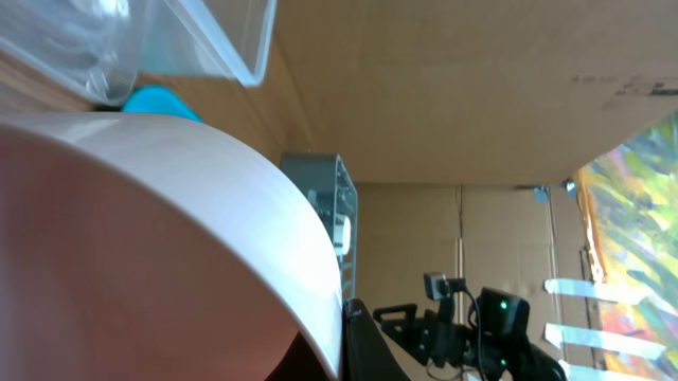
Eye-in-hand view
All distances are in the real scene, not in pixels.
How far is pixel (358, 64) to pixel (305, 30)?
12.0 centimeters

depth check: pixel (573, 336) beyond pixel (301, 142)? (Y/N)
Y

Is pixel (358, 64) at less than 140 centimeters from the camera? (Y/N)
Y

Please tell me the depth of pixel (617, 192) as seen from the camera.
103.3 centimeters

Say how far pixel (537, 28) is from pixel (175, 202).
62.1 centimeters

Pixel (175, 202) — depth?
5.9 centimeters

